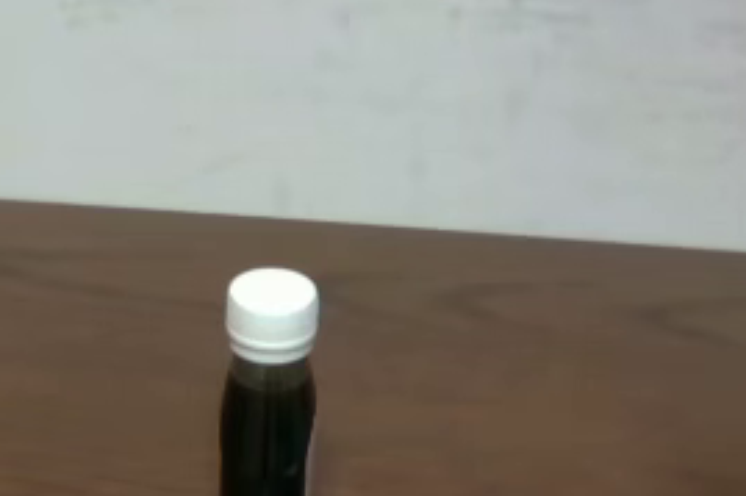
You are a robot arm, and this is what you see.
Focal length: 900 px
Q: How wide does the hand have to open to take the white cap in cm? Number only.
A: 2.8
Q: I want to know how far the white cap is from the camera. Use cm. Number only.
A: 28.4
